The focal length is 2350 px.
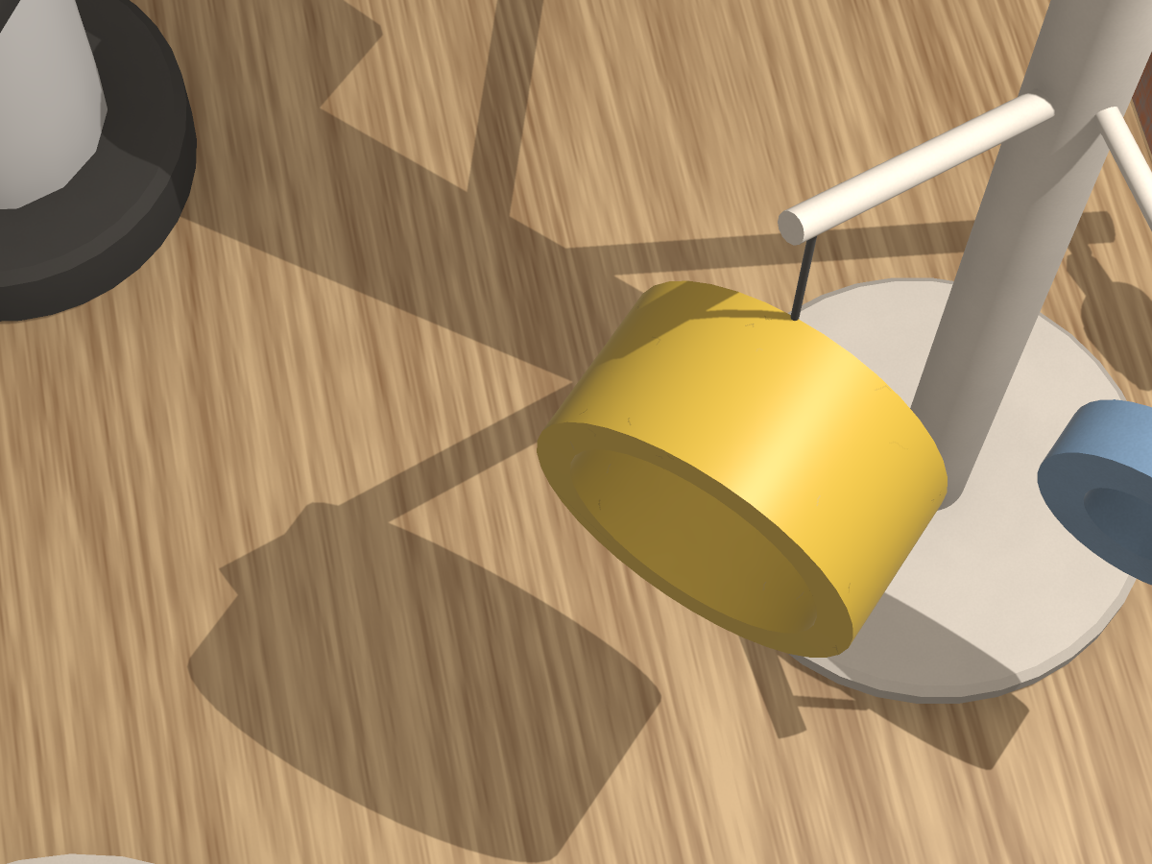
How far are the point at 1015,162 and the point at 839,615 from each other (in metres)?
0.126

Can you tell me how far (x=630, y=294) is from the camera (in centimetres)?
86.3

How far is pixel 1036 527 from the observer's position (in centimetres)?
81.2

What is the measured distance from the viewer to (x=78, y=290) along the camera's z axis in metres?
0.844

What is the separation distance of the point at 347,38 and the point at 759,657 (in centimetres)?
29.1

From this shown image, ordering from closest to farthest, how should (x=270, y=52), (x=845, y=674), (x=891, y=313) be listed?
(x=845, y=674), (x=891, y=313), (x=270, y=52)

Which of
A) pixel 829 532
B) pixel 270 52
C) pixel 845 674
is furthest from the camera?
pixel 270 52

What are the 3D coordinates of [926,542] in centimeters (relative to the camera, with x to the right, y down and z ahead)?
(12.1, 3.8, 81.0)

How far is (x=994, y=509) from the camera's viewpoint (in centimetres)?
81.5

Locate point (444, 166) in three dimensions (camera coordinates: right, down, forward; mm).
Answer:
(-50, -100, 883)

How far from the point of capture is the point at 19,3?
2.445 ft

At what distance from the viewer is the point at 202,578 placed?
81.7 centimetres

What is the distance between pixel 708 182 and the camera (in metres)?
0.882

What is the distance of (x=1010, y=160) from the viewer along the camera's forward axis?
0.610 metres

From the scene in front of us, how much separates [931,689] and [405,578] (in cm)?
18.5

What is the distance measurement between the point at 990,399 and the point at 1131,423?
0.365 feet

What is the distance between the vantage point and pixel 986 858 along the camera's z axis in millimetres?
780

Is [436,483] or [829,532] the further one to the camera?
[436,483]

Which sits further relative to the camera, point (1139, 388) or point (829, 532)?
point (1139, 388)

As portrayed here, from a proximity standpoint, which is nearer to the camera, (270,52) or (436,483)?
(436,483)

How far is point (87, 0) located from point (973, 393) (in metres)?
0.368

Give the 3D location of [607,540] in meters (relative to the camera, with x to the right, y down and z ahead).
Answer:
(0.009, 0.030, 0.649)

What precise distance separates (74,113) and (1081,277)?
1.208 feet
